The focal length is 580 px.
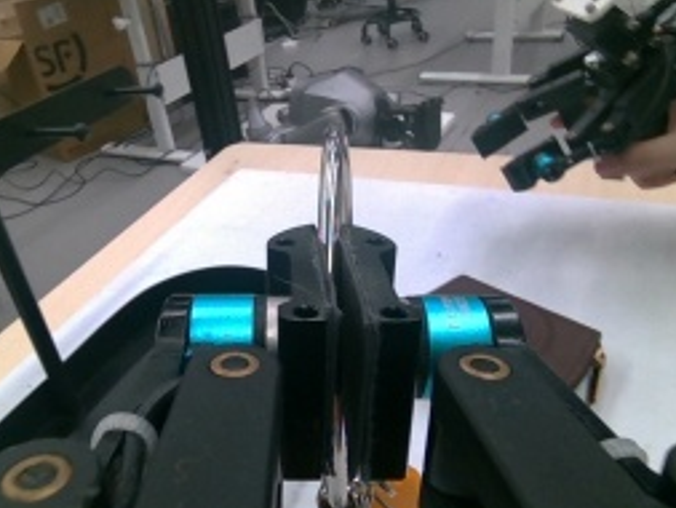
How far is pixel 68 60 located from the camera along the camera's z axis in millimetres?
2279

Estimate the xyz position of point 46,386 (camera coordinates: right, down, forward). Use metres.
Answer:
(-0.183, 0.083, 0.344)

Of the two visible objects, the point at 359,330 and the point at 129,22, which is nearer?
the point at 359,330

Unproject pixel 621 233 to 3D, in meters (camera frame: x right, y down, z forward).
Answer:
(0.223, -0.016, 0.488)

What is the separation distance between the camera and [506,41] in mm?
2562

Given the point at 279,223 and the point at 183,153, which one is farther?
the point at 183,153

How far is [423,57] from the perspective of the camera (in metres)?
3.075

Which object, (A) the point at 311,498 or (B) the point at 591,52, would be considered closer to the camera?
(A) the point at 311,498

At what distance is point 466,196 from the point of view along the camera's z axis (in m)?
0.563

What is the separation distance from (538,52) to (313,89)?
1.398 metres

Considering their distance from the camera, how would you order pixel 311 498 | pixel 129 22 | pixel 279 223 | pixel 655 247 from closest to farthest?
pixel 311 498 < pixel 655 247 < pixel 279 223 < pixel 129 22

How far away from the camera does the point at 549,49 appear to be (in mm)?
2957

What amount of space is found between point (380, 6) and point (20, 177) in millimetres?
2485

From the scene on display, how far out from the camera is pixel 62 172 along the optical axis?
2.329 metres

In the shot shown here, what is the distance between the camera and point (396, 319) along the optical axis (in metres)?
0.083

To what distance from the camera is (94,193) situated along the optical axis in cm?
211.8

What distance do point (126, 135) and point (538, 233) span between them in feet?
7.866

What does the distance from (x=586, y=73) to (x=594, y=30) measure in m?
0.042

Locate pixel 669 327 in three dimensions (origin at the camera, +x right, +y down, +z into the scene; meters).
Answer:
(0.211, 0.048, 0.395)

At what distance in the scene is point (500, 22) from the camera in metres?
2.539

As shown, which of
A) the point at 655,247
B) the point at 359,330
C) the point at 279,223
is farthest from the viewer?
the point at 279,223

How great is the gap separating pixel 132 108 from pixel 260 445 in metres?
2.726

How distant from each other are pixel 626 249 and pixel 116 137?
2.449m
